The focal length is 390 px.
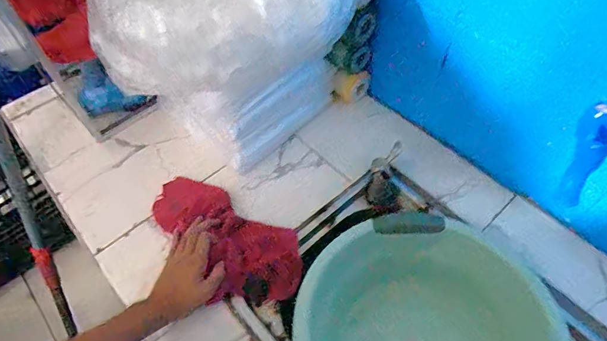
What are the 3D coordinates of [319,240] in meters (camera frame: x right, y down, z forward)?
(0.027, 0.116, 0.655)

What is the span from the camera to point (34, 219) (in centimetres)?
133.9

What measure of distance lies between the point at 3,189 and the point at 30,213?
110 millimetres

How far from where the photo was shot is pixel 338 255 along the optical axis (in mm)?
605

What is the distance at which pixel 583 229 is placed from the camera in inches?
24.37

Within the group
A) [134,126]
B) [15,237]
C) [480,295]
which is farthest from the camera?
[15,237]

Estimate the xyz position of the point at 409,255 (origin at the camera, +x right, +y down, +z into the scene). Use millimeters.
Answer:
(165, 132, 608)

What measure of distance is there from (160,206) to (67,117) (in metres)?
0.325

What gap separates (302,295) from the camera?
0.578m

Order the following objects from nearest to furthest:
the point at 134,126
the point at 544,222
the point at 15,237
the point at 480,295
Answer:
the point at 480,295 → the point at 544,222 → the point at 134,126 → the point at 15,237

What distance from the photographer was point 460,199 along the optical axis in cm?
65.8

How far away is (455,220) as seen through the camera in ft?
2.086

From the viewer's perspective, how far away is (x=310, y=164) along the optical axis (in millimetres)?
725

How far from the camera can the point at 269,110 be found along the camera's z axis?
26.43 inches

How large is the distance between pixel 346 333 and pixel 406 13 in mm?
523

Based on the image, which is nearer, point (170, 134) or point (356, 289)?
point (356, 289)

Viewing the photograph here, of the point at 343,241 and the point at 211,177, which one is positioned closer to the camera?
the point at 343,241

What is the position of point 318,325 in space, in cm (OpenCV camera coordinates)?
(2.1, 22.1, 56.3)

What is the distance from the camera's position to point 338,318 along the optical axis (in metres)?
0.570

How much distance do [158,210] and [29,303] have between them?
3.514ft

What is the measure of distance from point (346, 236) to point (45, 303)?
4.328ft

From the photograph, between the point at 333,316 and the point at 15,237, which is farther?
the point at 15,237

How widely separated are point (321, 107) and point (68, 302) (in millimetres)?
1261
